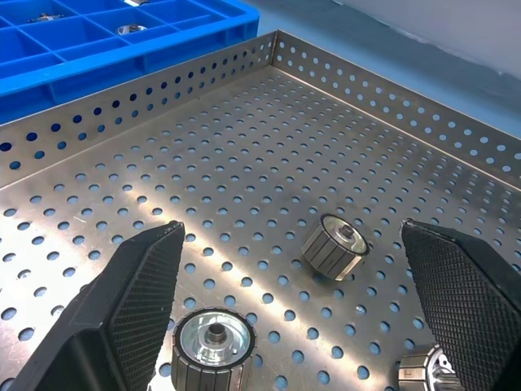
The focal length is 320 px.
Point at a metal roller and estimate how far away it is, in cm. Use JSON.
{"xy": [214, 340], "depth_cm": 14.1}
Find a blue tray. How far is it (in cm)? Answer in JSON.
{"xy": [112, 59], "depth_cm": 24.1}
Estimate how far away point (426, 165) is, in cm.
30.9
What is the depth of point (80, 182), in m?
0.23
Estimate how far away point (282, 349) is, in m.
0.17
